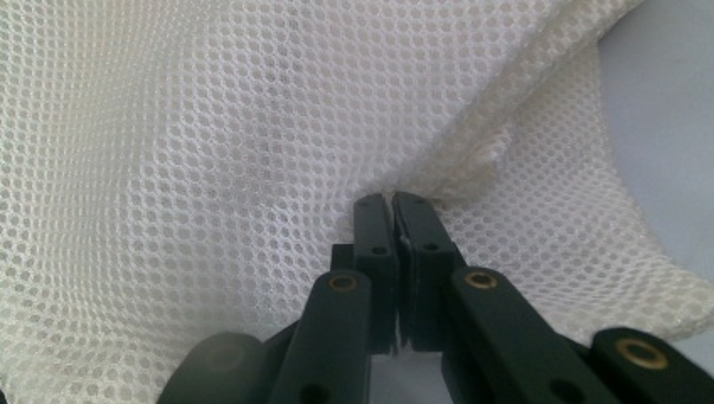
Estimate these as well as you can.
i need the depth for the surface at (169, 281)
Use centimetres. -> That's 9.4 centimetres.
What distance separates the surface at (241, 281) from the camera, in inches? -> Maybe 3.8 inches.
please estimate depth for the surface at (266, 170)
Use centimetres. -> Close to 10.4 centimetres.
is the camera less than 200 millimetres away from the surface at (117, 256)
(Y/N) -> Y.
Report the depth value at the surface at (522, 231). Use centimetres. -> Approximately 11.0 centimetres.
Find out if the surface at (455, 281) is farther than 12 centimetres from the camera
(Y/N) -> N.
